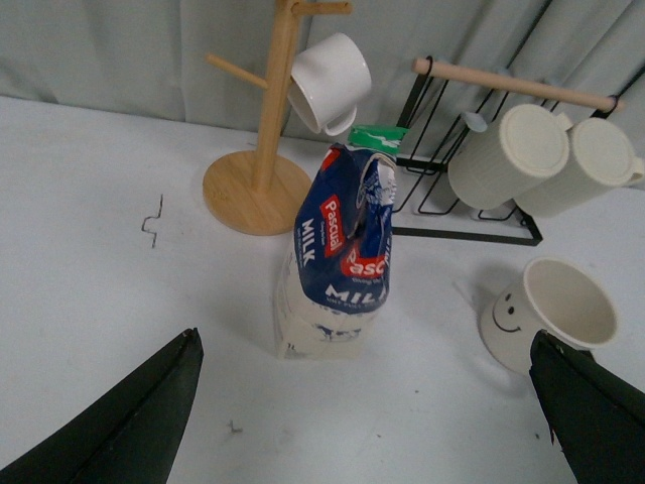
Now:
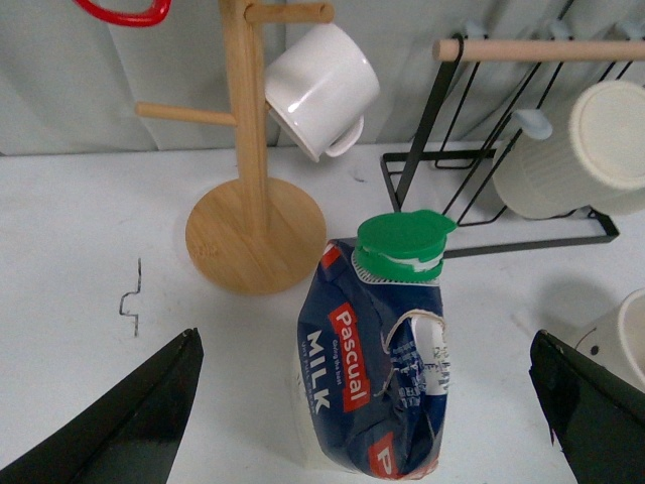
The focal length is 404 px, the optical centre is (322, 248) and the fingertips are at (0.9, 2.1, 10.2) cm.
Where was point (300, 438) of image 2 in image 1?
[281, 324]
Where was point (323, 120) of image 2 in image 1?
[329, 99]
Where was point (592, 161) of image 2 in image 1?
[513, 154]
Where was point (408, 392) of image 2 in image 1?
[372, 198]
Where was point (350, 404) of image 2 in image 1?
[329, 253]
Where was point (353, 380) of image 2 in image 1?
[333, 240]
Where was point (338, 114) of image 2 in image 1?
[340, 97]
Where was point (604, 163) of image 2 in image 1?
[521, 156]
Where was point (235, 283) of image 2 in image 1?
[238, 221]
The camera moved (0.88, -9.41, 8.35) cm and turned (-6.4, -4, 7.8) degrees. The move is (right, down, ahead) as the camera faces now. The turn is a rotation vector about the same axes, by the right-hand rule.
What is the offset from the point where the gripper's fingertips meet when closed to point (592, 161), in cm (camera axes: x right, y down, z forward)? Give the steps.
In image 1: (513, 154)
Lens distortion: small
Without the rotation = (513, 154) rotated by (6.4, 4, -7.8) degrees = (538, 71)
Shift in y = 71 - 161 = -90 px
Pixels from centre = 71 - 248 = -177 px
Depth = (focal length × move down - pixels from centre × move ahead) / shift = (404 × (-9.41) - (-177) × 8.35) / (-90) = (-3801.64 - (-1477.95)) / (-90) = -2323.69 / (-90) = 25.8 cm
Right of the camera ≈ 17.4 cm
Down from the camera ≈ -5.6 cm
From the fingertips = (right, down, depth) - fingertips = (17.4, -5.6, 25.8) - (0.9, 2.1, 10.2) = (16.5, -7.7, 15.6) cm
Would closing now pinch that exact spot? no
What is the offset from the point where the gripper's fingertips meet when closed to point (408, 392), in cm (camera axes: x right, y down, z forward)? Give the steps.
In image 1: (372, 198)
Lens distortion: small
Without the rotation = (372, 198) rotated by (6.4, 4, -7.8) degrees = (392, 142)
Shift in y = 142 - 392 = -250 px
Pixels from centre = 142 - 248 = -106 px
Depth = (focal length × move down - pixels from centre × move ahead) / shift = (404 × (-9.41) - (-106) × 8.35) / (-250) = (-3801.64 - (-885.1)) / (-250) = -2916.54 / (-250) = 11.7 cm
Right of the camera = (x - centre x) × depth / focal length = (408 - 322) × 11.7 / 404 = 2.5 cm
Down from the camera = (y - centre y) × depth / focal length = (392 - 248) × 11.7 / 404 = 4.2 cm
From the fingertips = (right, down, depth) - fingertips = (2.5, 4.2, 11.7) - (0.9, 2.1, 10.2) = (1.6, 2.1, 1.5) cm
Would closing now pinch that exact spot? no
